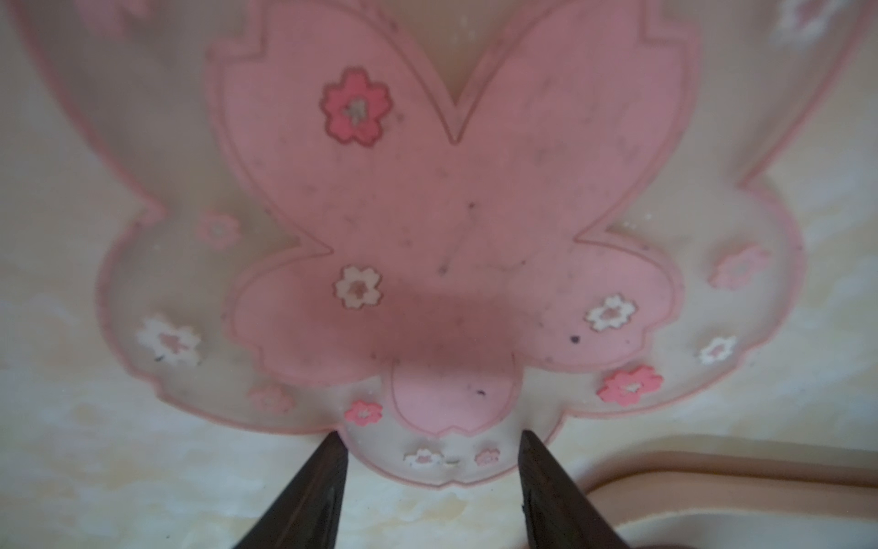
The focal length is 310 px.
Determine how far the end effector tips are from the pink coaster seen at x=428, y=292.
5.3cm

